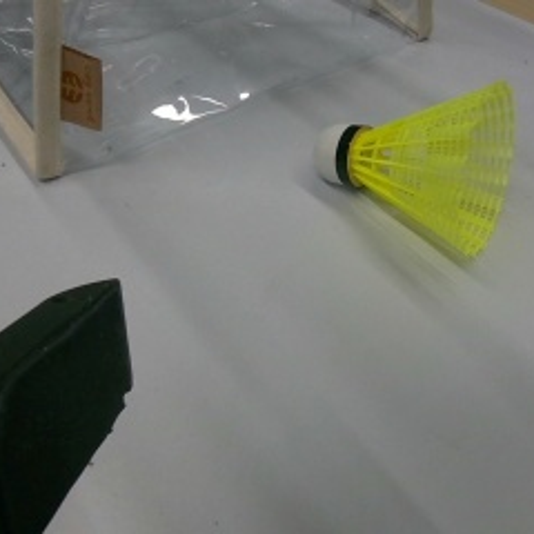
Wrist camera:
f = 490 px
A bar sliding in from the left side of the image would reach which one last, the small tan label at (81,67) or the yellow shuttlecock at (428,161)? the yellow shuttlecock
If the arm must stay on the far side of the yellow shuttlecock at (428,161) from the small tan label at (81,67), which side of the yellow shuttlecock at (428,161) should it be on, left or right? right
